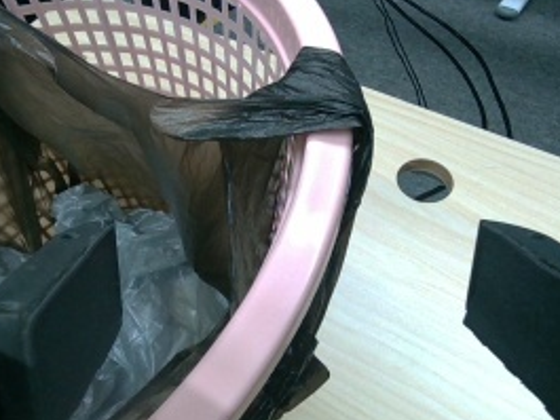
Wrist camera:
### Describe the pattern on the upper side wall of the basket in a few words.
a grid of open holes

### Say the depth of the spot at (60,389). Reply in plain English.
The camera is 2.7 inches from the spot at (60,389).

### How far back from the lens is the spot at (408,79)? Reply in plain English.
55.3 inches, roughly.

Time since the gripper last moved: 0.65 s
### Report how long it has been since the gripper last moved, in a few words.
0.65 s

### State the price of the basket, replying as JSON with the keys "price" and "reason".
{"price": null, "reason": "can't tell the price from the photo"}

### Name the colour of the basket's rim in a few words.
light pink

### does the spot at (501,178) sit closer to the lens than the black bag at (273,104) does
No

